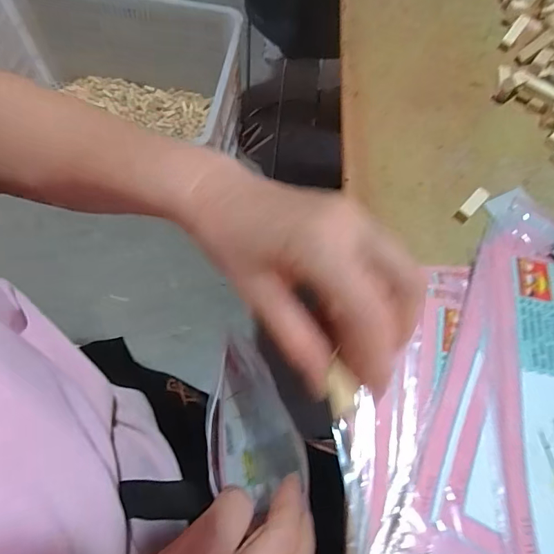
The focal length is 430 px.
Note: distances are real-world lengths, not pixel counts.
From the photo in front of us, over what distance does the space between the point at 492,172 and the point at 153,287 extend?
870mm

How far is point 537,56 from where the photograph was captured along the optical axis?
391mm

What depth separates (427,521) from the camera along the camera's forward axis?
0.782 feet

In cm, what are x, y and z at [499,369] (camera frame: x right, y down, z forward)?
(14.4, 6.0, 28.1)

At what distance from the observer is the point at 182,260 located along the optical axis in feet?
3.560

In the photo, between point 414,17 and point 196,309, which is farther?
point 196,309

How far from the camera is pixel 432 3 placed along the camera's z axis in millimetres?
447

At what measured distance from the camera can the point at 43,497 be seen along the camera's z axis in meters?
0.228

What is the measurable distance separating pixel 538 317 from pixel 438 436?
113 mm

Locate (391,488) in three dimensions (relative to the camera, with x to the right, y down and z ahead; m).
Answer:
(0.066, 0.123, 0.252)

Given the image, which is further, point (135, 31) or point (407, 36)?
point (135, 31)

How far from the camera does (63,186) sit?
0.285 m

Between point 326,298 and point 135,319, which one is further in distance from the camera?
point 135,319

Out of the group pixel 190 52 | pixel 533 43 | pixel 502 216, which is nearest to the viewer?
pixel 502 216

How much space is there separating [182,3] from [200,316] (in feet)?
2.537

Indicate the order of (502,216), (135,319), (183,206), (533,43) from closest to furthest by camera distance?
(183,206), (502,216), (533,43), (135,319)

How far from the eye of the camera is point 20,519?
8.42 inches

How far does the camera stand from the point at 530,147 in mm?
375

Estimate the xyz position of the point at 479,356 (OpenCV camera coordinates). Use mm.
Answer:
(133, 52, 285)

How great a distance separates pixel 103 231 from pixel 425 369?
1.045 meters

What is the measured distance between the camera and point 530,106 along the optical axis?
1.278ft

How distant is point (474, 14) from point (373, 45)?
12.9 centimetres

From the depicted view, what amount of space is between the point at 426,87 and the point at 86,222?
1.028m
